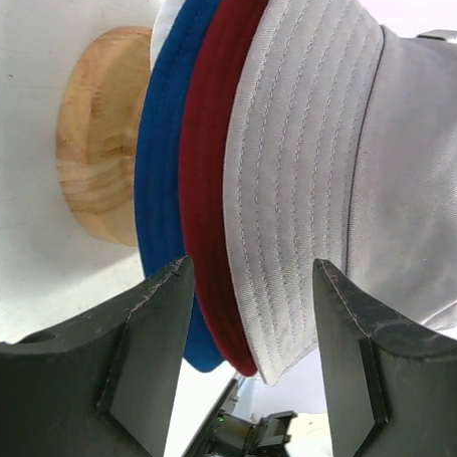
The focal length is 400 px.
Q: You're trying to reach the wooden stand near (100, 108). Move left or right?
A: left
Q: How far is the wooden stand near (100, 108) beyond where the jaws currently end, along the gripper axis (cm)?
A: 10.1 cm
